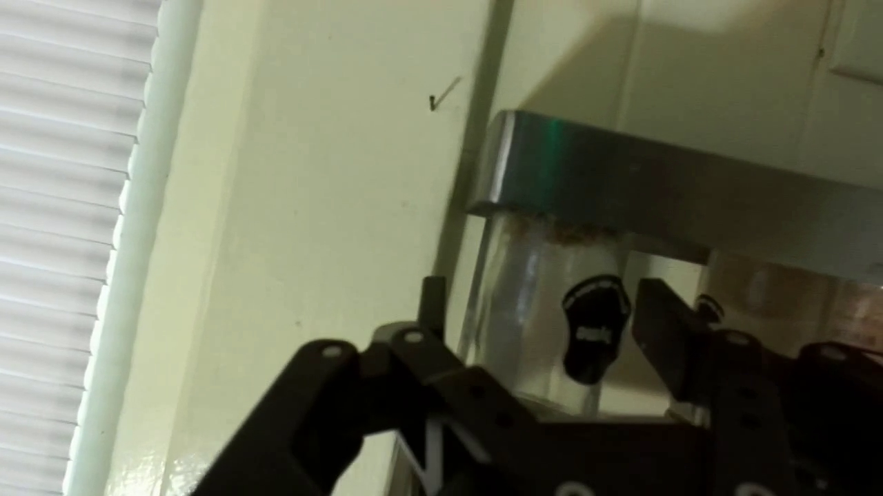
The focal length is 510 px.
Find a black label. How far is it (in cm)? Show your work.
Pixel: (596, 304)
Opposite edges: (595, 276), (598, 380)
Size in pixels = sqrt((598 - 595)^2 + (380 - 276)^2) = 104 px
True size ≈ 3.1 cm
Distance from the camera = focal length * true size / size in pixels = 510 * 3.1 / 104 = 15.2 cm
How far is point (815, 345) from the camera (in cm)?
11.8
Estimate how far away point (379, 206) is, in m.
0.20
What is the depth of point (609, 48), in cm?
22.0
